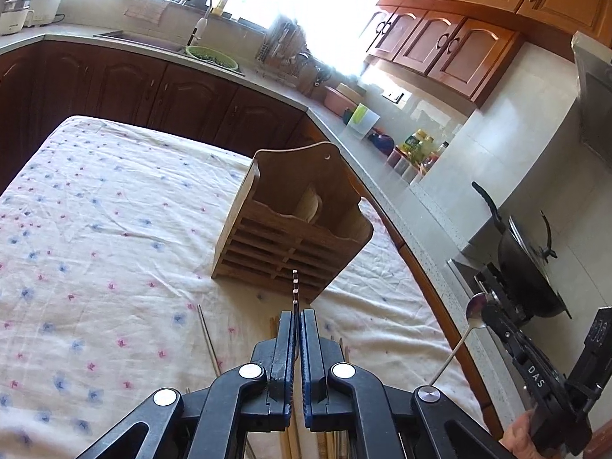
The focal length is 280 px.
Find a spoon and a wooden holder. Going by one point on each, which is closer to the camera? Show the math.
Spoon: at (480, 300), depth ≈ 22.7 cm
Wooden holder: at (285, 237), depth ≈ 29.1 cm
Compare the depths: 22.7 < 29.1
Closer to the camera: spoon
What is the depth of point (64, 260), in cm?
21.7
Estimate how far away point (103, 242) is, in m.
0.263
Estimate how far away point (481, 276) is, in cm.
66.7
